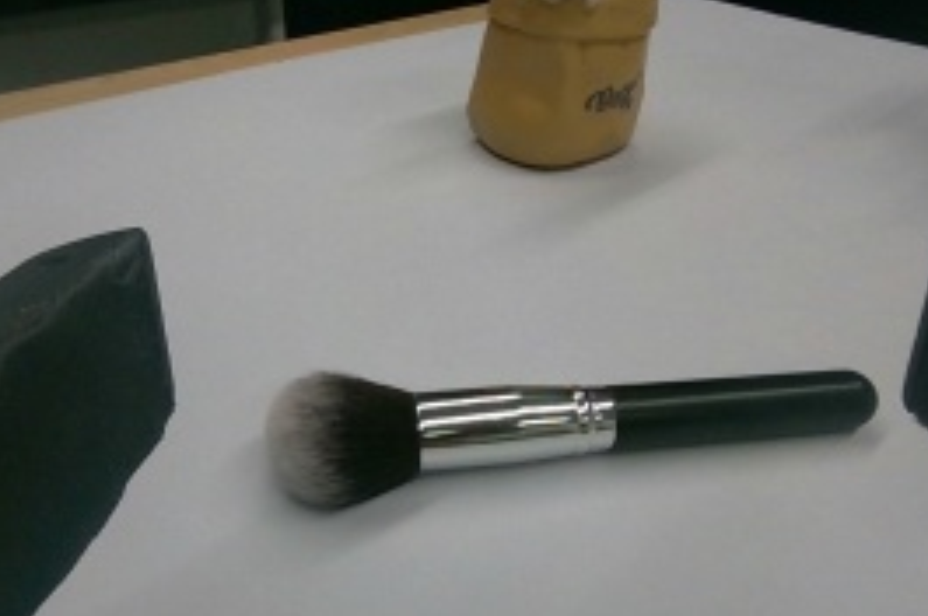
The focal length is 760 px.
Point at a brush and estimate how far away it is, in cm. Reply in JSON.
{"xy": [362, 435], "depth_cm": 17.9}
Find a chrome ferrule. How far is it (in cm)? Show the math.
Pixel: (502, 425)
Edges: (422, 432), (610, 416)
Size in pixels = sqrt((610 - 422)**2 + (432 - 416)**2) = 189 px
Physical size ~ 4.8 cm
Distance from the camera = focal length * physical size / size in pixels = 760 * 4.8 / 189 = 19.3 cm
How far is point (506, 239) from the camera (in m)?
0.298
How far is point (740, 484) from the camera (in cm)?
19.6
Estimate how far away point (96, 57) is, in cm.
170.1
